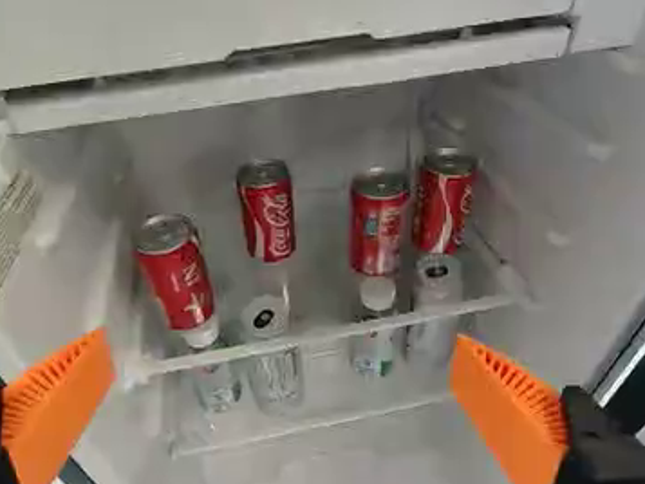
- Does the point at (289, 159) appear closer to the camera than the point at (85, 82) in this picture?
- nope
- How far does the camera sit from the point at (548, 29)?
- roughly 27.9cm
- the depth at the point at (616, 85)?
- roughly 30.8cm
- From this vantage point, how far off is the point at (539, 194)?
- roughly 40.2cm
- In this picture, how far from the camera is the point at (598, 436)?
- roughly 12.5cm
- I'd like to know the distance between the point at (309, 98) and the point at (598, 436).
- roughly 48.9cm
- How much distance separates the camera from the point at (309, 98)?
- roughly 54.4cm
